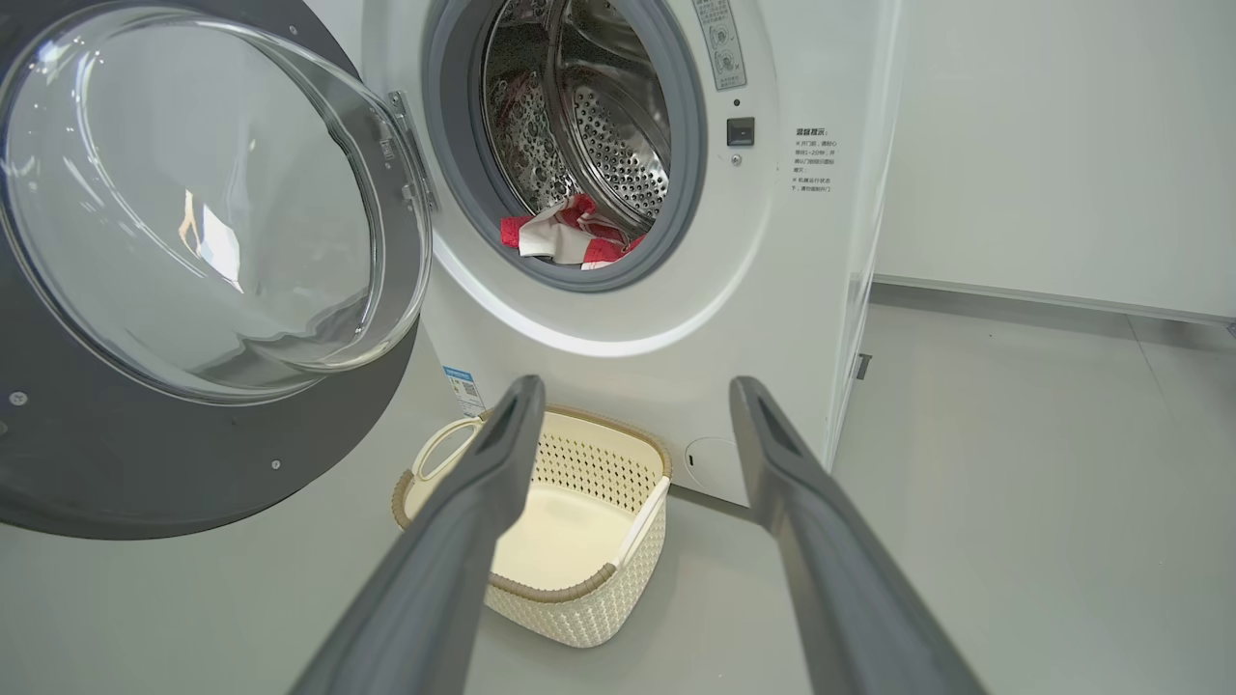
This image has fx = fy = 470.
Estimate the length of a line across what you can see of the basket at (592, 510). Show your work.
Physical span ≈ 24.0 cm
Edge pixels: (546, 636), (624, 426)
Span in the image = √((624 - 546)² + (636 - 426)²) = 224 px
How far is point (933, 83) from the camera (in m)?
0.704
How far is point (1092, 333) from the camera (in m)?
0.815
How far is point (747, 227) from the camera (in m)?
0.404
